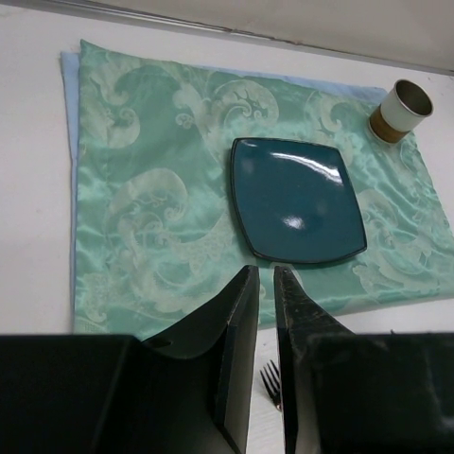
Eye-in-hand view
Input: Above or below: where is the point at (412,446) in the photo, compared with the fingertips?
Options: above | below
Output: below
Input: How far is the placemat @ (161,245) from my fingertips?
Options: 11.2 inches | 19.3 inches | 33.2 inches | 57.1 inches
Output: 11.2 inches
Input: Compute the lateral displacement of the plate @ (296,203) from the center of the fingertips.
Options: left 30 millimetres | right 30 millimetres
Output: right 30 millimetres
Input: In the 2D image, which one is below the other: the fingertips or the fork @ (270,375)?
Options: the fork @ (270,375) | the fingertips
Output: the fork @ (270,375)
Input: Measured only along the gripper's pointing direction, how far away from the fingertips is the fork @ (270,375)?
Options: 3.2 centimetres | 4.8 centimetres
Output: 4.8 centimetres
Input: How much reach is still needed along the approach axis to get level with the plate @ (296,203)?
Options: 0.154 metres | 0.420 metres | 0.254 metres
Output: 0.254 metres
